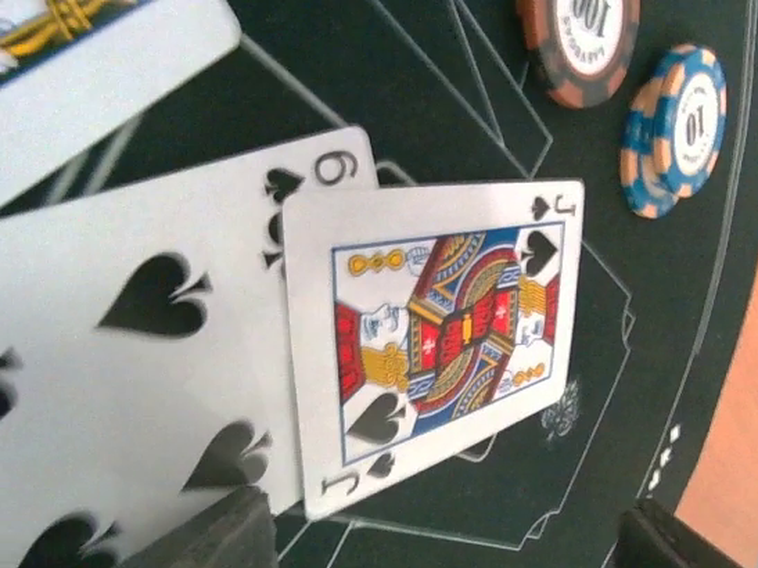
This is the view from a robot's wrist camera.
Operator: State the up/down offset of the blue-checked card at pixel <433, 294> from the gripper's pointing line in the end effector's frame. I need it in metres. Roughly is fine.
Robot: The up/down offset of the blue-checked card at pixel <433, 294> from the tool axis, in the tool frame, is 0.03 meters up.
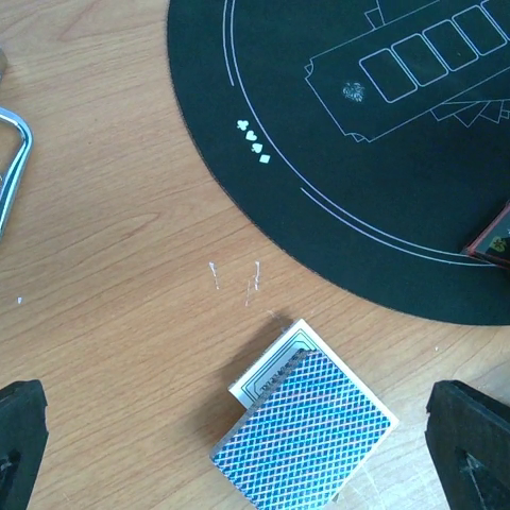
Operator: State the up/down offset of the blue diamond-backed card from the gripper's pointing line in the end effector's frame. I need it in metres. Roughly is fine.
Robot: The up/down offset of the blue diamond-backed card from the tool axis, in the tool frame, is 0.13 meters down.
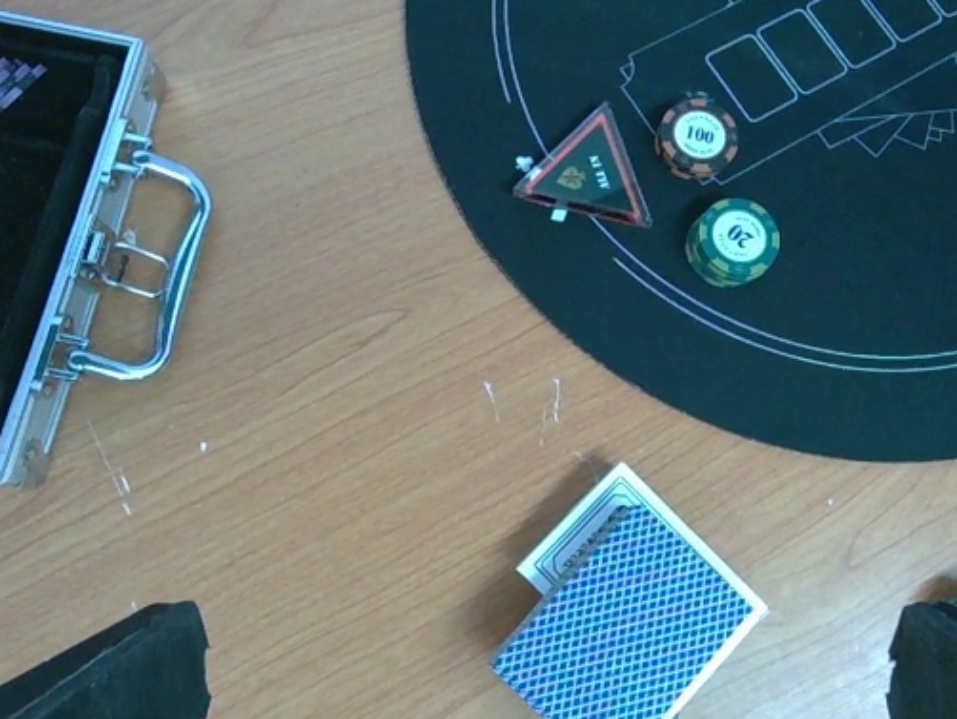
Operator: State the up/down offset of the blue diamond-backed card from the gripper's pointing line in the end effector's frame. I need it in metres. Roughly is fine.
Robot: The up/down offset of the blue diamond-backed card from the tool axis, in the tool frame, is 0.15 meters down.
